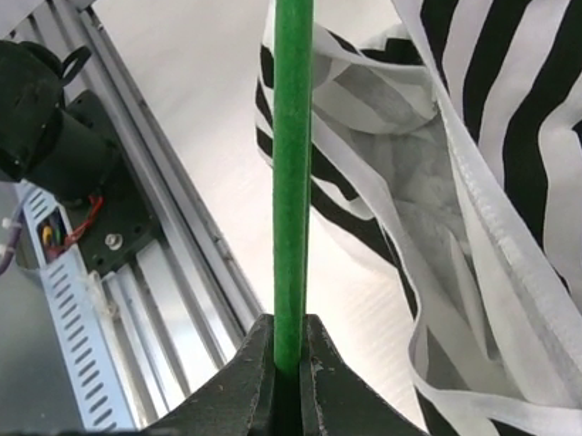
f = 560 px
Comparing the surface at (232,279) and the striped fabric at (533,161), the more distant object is the surface at (232,279).
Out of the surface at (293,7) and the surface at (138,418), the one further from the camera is the surface at (138,418).
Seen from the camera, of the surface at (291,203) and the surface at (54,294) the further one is the surface at (54,294).
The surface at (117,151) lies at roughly 19 inches from the camera.
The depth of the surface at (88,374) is 16 inches.
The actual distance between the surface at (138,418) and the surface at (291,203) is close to 13 inches.
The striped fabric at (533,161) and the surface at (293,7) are 8 inches apart.
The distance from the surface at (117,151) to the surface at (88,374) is 7 inches.
